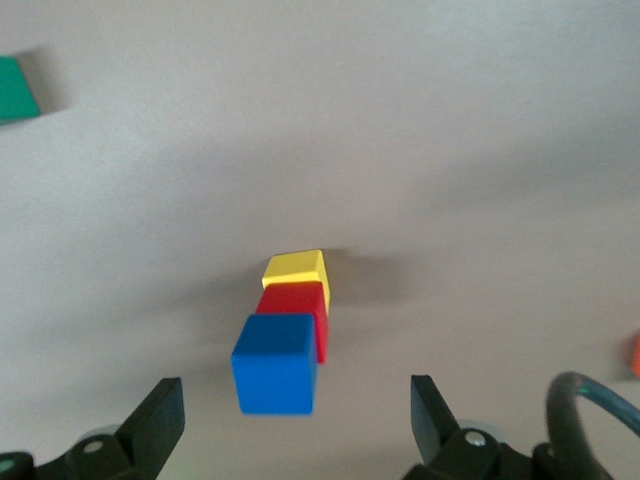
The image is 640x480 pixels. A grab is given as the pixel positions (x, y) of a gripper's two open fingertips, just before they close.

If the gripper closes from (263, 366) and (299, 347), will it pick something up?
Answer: No

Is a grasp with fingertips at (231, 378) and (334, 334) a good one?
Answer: Yes

